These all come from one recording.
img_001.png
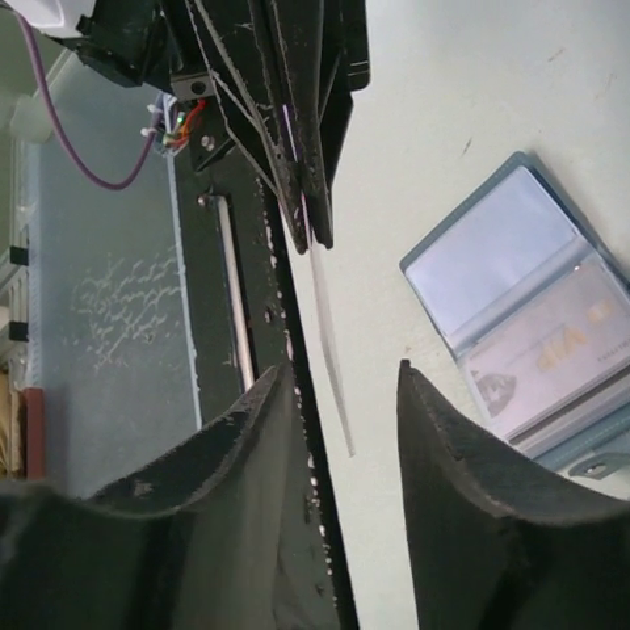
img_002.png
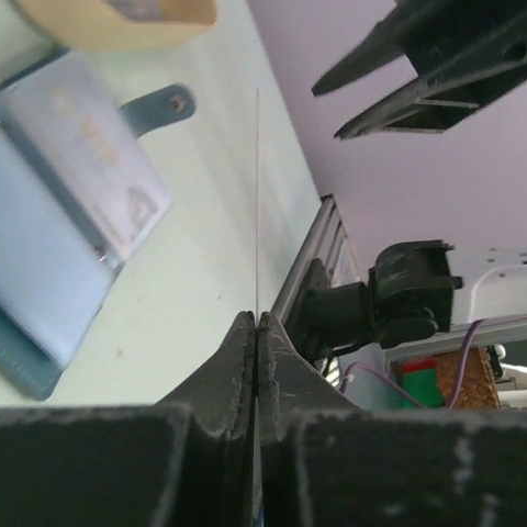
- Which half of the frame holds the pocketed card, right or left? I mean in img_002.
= left
